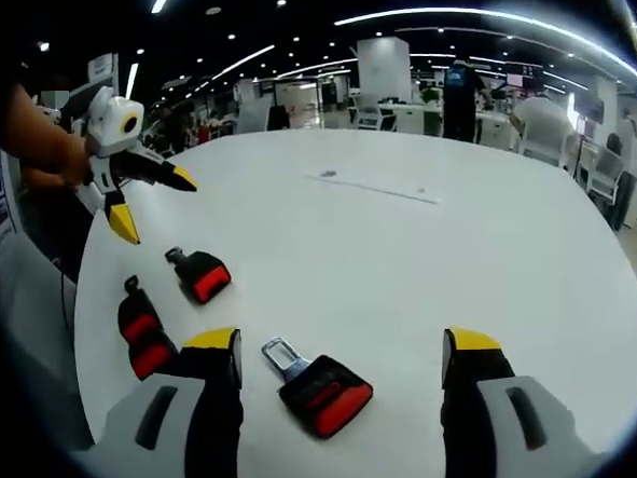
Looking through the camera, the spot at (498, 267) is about 22.7 centimeters away.
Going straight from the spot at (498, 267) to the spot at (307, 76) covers 705.3 centimeters.
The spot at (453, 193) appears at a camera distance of 41.2 centimeters.
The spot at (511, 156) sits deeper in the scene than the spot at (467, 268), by 44.5 centimeters.
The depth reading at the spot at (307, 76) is 540.3 centimeters.
